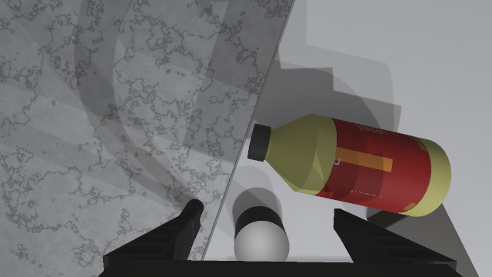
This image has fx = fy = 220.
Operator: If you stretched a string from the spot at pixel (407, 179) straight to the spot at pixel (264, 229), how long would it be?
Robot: 11.6cm.
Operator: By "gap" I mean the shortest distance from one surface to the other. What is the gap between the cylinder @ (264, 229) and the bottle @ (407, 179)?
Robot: 3.4cm.
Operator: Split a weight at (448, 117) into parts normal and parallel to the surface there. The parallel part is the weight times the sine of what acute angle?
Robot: 0°.
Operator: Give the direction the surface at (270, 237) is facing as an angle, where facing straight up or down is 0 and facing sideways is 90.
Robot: 0°.
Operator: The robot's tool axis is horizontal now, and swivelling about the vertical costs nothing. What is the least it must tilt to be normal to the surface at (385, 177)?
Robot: 87°.
